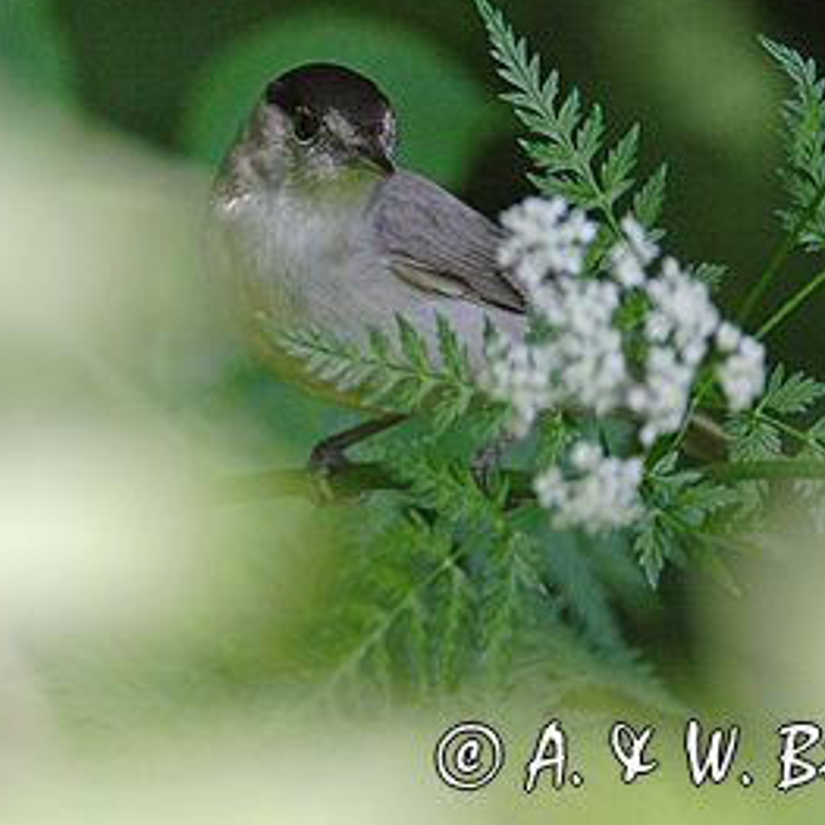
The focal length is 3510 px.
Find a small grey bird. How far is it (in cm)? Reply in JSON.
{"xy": [346, 233], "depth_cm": 57.4}
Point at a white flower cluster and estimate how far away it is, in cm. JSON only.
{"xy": [610, 349], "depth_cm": 49.3}
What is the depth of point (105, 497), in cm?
54.0
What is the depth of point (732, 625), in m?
0.55
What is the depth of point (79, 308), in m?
0.56
